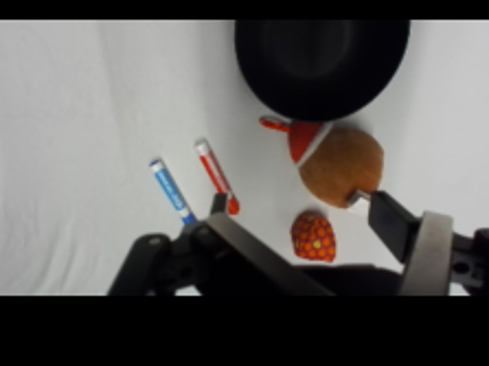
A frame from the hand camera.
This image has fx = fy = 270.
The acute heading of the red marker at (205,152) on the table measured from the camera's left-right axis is 66°.
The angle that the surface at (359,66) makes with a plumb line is 31°.
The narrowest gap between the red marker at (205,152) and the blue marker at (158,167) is 53 millimetres.
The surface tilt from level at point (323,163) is 40°.
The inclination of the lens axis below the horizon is 64°.
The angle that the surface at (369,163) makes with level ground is 33°.
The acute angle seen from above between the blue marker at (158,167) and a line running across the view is 66°.
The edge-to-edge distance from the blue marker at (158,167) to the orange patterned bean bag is 146 millimetres.
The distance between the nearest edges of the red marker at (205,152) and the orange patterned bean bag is 82 millimetres.
